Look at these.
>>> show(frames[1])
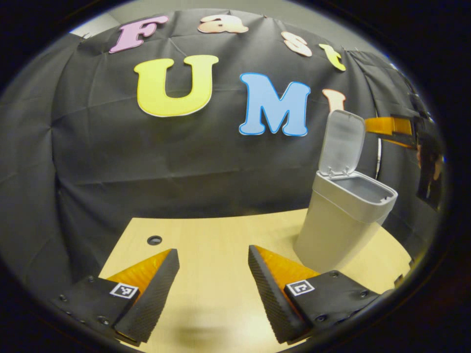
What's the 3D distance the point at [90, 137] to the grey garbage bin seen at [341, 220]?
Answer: 91.5 cm
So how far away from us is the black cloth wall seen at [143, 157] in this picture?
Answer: 55.3 cm
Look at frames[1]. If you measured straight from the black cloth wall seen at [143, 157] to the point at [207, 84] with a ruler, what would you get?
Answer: 43.3 cm
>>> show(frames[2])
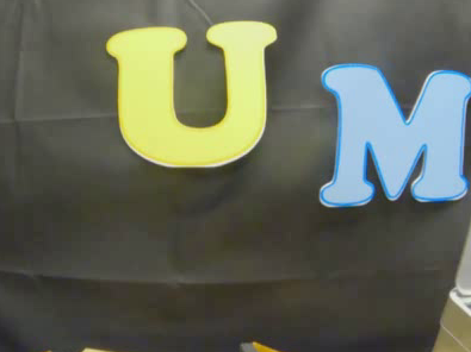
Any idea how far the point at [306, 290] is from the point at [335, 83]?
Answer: 49.8 cm
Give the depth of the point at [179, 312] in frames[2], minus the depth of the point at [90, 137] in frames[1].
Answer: 35.7 cm
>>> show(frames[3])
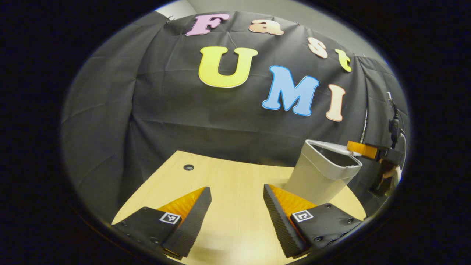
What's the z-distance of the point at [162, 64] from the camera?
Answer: 53.3 cm
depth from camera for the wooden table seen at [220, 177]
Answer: 54.1 cm
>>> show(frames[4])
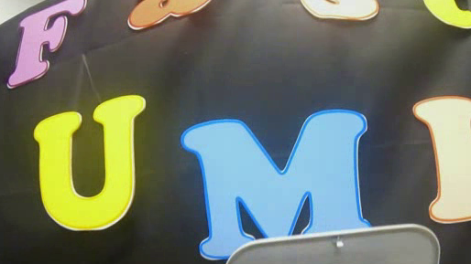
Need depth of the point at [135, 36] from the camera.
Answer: 68.0 cm
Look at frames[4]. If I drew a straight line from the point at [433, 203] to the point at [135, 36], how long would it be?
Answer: 80.3 cm
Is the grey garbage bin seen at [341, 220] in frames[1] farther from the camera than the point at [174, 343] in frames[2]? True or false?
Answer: false
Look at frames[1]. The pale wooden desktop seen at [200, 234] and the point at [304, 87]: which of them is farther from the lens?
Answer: the point at [304, 87]
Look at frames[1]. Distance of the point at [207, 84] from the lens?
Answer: 52.8 cm
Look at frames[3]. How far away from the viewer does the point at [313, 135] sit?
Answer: 74.1 cm
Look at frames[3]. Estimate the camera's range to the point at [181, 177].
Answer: 47.8 cm
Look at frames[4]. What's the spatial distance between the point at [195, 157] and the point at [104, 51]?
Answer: 41.8 cm
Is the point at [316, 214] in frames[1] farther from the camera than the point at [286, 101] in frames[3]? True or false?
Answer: false
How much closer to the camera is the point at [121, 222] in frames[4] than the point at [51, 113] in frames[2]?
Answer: 19.2 cm
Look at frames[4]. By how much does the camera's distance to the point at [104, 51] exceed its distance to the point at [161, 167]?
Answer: 11.1 cm
